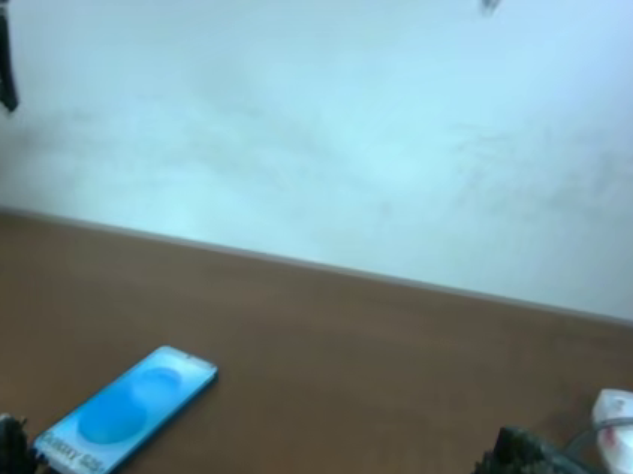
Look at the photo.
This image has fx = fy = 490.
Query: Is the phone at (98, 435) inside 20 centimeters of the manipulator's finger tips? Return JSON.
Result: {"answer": false}
